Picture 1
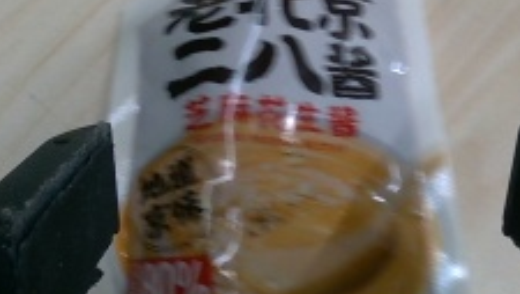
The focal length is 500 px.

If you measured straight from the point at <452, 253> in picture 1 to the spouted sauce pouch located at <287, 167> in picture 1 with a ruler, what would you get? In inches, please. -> 2.0
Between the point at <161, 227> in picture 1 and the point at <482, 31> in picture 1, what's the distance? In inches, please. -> 4.4
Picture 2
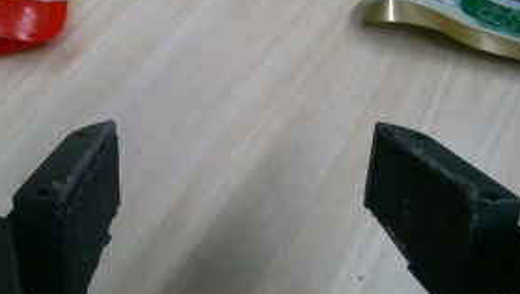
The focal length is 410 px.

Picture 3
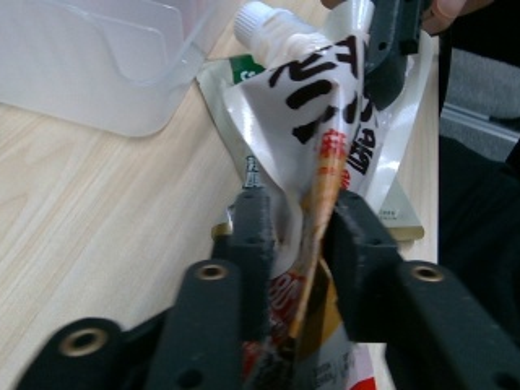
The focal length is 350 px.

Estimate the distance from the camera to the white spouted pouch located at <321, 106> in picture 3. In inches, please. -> 4.1
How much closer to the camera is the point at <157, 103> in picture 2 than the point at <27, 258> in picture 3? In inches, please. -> 1.2
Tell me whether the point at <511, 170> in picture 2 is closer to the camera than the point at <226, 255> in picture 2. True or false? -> False
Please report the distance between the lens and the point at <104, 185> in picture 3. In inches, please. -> 8.2
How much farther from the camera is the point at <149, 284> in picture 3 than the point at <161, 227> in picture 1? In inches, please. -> 2.5
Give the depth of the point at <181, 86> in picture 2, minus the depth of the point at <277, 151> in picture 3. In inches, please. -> 1.3
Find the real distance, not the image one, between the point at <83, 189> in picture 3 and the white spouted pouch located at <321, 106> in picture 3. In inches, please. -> 6.2
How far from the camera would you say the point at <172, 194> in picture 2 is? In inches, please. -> 5.4
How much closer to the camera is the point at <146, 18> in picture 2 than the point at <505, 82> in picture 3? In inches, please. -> 52.6
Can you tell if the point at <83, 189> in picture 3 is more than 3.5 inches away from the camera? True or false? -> True
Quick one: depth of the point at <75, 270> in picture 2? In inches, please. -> 2.7
